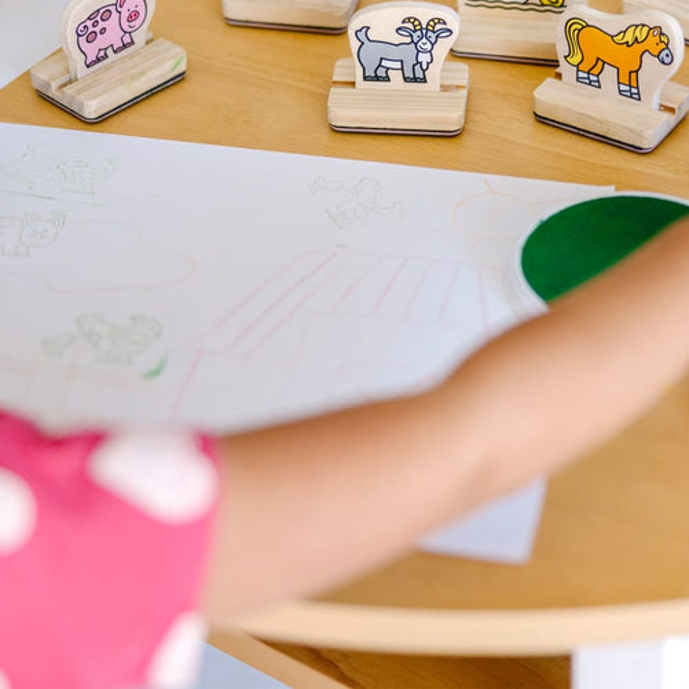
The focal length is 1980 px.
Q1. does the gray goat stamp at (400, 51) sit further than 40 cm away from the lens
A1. yes

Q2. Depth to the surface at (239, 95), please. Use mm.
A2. approximately 722 mm

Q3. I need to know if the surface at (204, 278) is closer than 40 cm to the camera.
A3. no

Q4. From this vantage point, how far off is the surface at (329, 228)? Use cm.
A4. approximately 65.7 cm

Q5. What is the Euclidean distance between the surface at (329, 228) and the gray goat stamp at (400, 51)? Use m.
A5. approximately 0.078 m

